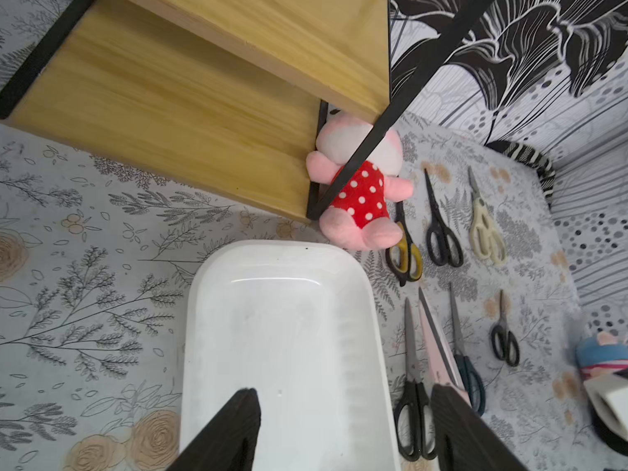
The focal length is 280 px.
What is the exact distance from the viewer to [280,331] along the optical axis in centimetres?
29.3

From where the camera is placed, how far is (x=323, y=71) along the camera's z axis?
196 mm

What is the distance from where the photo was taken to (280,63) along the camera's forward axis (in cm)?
18.4

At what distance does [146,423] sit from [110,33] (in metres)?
0.374

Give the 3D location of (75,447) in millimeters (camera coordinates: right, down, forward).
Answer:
(-170, 143, 216)

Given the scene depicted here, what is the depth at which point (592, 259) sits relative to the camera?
597 mm

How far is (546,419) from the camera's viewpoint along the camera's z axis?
15.54 inches

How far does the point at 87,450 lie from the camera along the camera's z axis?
0.714 ft

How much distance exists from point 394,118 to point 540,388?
1.587 ft

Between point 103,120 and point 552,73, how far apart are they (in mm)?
715

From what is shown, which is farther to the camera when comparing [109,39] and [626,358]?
[626,358]

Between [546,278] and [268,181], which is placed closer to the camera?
[268,181]

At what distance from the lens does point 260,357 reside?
0.276 m

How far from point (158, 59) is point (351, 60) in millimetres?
256

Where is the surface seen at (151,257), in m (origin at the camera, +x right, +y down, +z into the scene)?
(-0.152, 0.020, 0.279)

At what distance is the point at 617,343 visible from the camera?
1.418 ft

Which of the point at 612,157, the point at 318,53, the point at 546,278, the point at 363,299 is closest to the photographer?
the point at 318,53

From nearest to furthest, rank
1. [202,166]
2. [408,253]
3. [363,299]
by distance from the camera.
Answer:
1. [363,299]
2. [202,166]
3. [408,253]

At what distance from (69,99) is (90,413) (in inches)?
10.38

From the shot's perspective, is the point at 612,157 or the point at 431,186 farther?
the point at 612,157

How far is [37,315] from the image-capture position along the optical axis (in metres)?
0.235

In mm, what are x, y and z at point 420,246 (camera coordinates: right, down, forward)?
(168, 16, 422)

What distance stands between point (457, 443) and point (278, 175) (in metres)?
0.318
